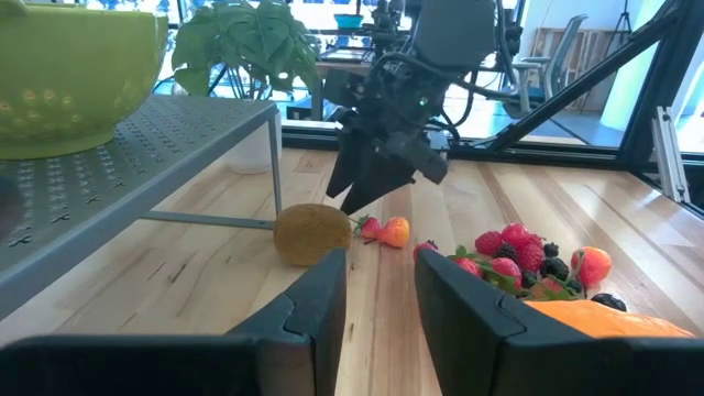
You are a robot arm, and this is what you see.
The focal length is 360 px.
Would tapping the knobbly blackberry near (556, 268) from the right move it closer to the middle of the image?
yes

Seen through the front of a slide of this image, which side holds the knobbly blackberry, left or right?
right

